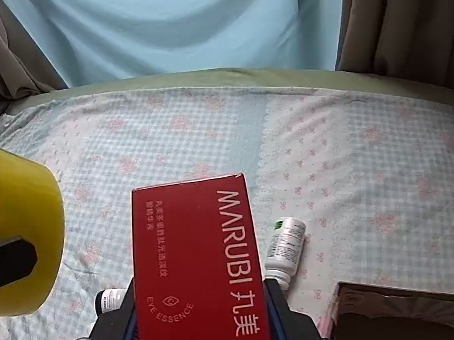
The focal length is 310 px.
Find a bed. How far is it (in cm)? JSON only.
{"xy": [381, 176], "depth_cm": 50.4}
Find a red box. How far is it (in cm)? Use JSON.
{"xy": [207, 318], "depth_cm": 8.7}
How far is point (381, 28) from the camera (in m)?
0.581
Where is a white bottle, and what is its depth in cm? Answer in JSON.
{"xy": [284, 247], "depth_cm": 44.1}
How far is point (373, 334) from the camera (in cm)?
36.8
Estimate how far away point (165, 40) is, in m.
0.965
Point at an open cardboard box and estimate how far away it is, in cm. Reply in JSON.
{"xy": [432, 334], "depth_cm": 33.6}
